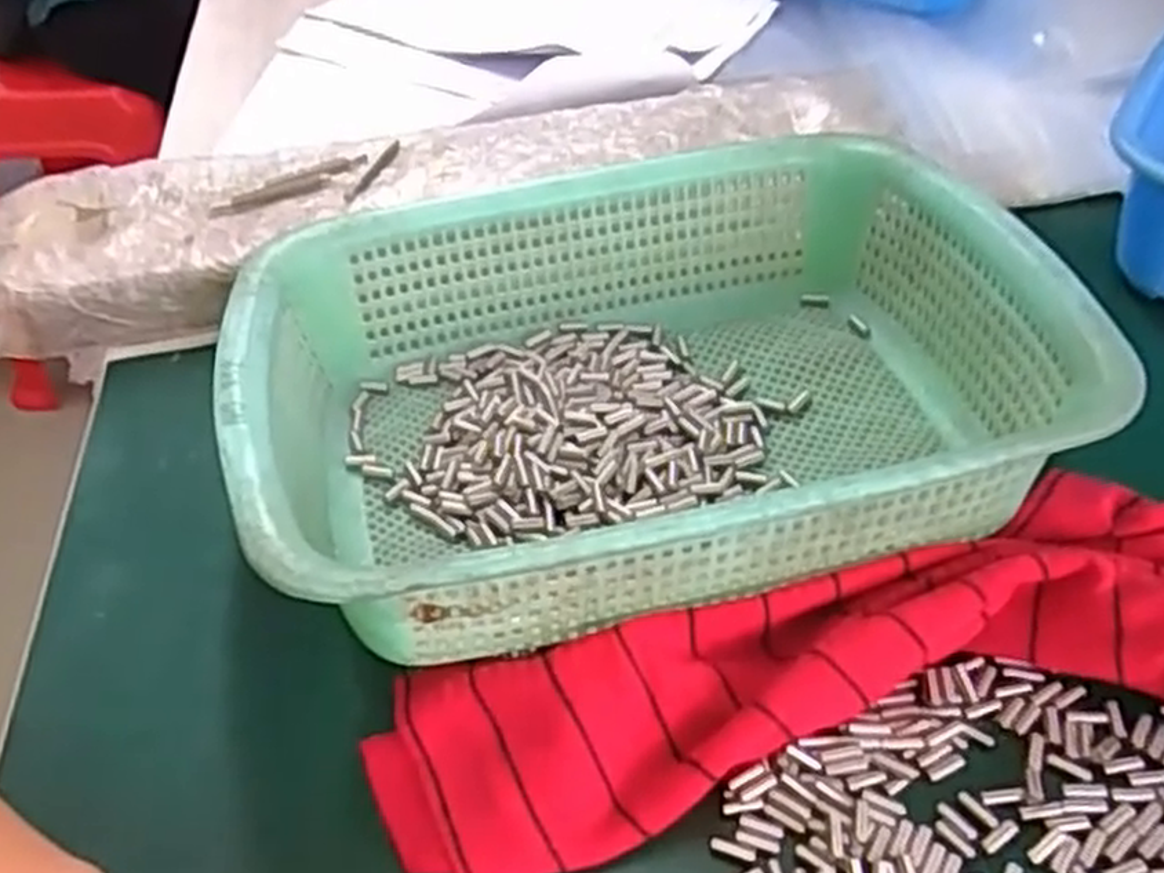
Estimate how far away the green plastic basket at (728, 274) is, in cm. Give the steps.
Endpoints: (225, 496), (1121, 332)
Physical span ≈ 35.1 cm
Apparent span = √((1121 − 225)² + (496 − 332)²) = 911 px
Focal length ≈ 1080 px
Depth = focal length × physical span / apparent span = 1080 × 35.1 / 911 = 41.6 cm
